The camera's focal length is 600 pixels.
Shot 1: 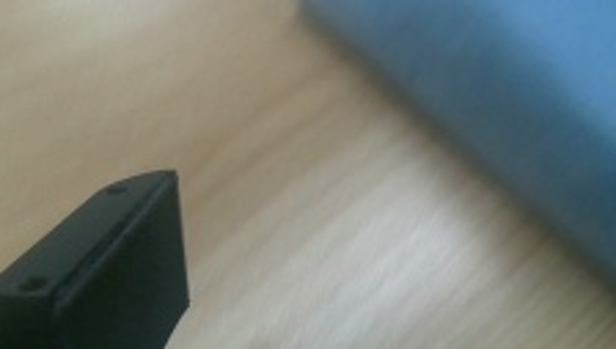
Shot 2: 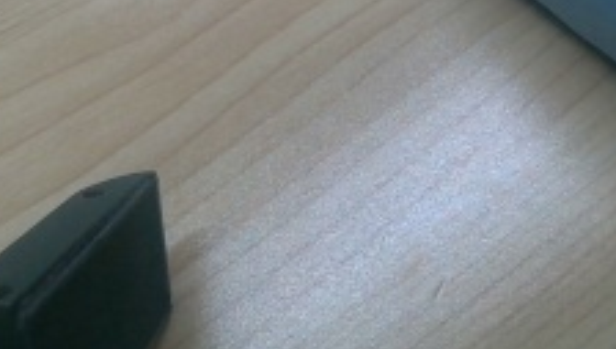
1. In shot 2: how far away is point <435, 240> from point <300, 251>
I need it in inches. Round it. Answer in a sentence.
I get 1 inch.
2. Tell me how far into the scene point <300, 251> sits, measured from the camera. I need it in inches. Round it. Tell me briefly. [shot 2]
4 inches from the camera.
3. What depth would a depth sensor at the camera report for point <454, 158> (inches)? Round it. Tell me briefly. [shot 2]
4 inches from the camera.
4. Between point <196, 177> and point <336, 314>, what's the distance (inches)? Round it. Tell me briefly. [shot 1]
Roughly 2 inches in a straight line.
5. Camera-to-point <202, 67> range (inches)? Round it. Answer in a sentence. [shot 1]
It's 7 inches away.
